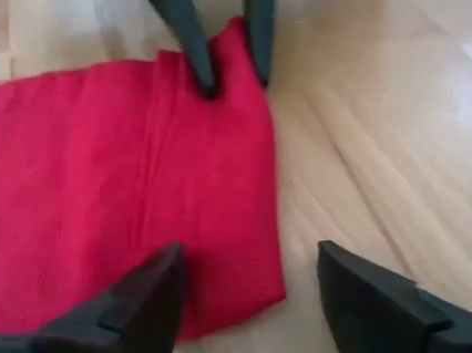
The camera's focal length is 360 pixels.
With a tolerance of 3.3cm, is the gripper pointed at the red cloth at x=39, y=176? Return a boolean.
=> false
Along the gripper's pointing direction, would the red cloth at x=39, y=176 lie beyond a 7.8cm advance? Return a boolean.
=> false
